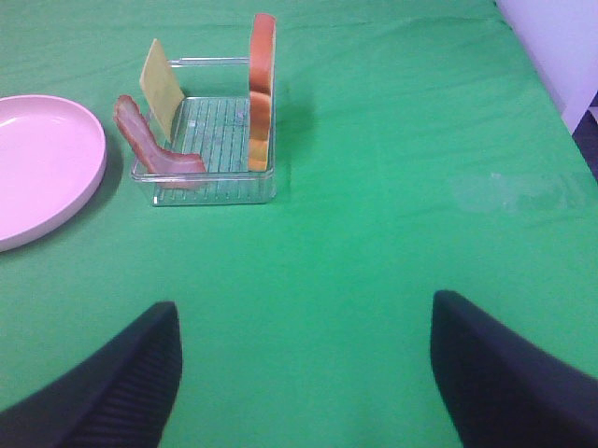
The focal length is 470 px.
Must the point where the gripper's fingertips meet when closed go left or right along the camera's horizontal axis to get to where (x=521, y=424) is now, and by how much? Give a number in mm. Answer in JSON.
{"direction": "right", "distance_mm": 37}

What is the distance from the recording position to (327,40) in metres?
0.657

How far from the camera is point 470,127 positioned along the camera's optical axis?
1.764 feet

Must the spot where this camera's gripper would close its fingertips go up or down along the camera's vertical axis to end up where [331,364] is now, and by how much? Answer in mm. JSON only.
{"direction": "down", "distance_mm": 89}

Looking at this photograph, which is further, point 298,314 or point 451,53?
point 451,53

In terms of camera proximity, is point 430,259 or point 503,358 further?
point 430,259

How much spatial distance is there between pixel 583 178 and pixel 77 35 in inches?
26.21

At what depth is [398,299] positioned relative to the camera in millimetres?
394

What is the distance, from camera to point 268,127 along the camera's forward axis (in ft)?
1.470

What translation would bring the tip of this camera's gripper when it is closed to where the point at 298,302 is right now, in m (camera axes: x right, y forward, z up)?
(0.000, 0.272, -0.049)

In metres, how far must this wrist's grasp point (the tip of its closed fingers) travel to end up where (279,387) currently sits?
0.249

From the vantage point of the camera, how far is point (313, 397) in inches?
13.49

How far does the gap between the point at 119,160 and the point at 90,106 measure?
0.107 metres

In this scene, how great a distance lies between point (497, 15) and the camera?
700mm

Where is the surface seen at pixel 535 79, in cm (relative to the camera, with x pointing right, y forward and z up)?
(29.9, 59.6, 16.1)

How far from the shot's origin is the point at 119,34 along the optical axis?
2.187 feet

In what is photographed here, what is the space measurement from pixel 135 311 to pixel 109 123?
25.3 cm

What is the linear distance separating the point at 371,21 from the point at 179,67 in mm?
286

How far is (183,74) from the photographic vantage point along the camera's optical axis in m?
0.606

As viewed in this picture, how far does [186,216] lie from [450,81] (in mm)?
372

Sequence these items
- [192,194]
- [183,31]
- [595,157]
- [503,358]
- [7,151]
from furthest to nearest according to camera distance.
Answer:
1. [183,31]
2. [595,157]
3. [7,151]
4. [192,194]
5. [503,358]

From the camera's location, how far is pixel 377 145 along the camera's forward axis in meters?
0.520

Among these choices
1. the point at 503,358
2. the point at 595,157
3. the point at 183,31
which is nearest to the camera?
the point at 503,358

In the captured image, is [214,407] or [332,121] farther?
[332,121]

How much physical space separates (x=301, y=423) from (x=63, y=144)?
0.381 metres

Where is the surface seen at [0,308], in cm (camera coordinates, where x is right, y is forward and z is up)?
(-24.7, 39.1, -8.4)

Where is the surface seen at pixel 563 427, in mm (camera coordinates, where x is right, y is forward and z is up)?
(37, 65, -31)
